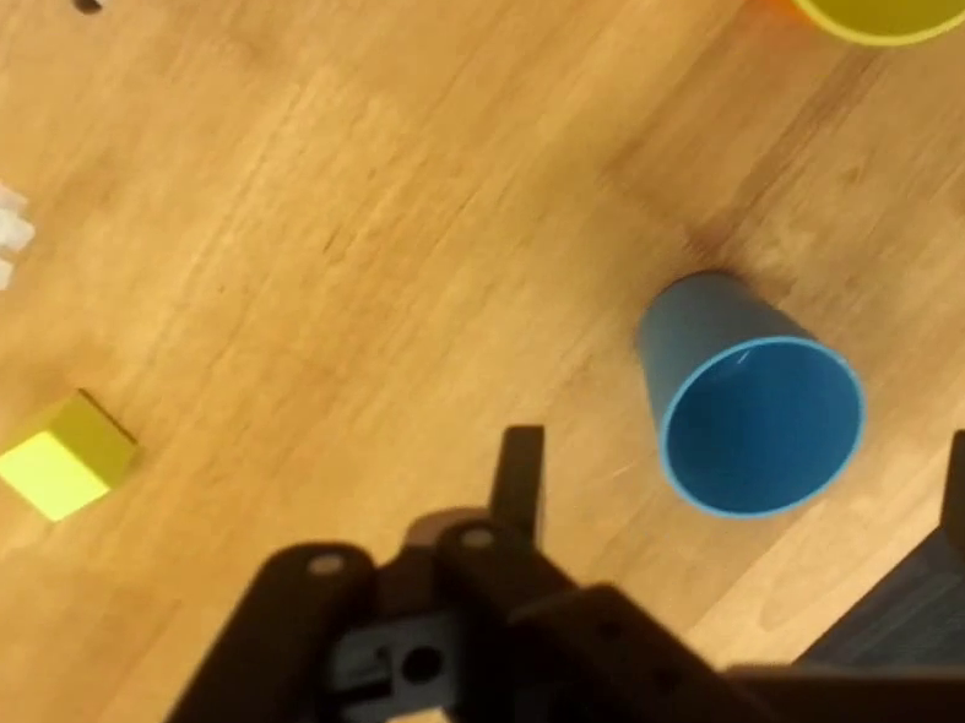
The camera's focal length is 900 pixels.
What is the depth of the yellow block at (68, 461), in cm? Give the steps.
Real size: about 3.6 cm
Endpoints: (38, 427), (102, 498)
Size in the image = sqrt((102 - 38)^2 + (498 - 427)^2) = 96 px
Depth = focal length * real size / size in the image = 900 * 3.6 / 96 = 33.8 cm
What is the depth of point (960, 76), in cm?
36.0
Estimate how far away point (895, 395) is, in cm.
43.2
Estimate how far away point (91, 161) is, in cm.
32.3
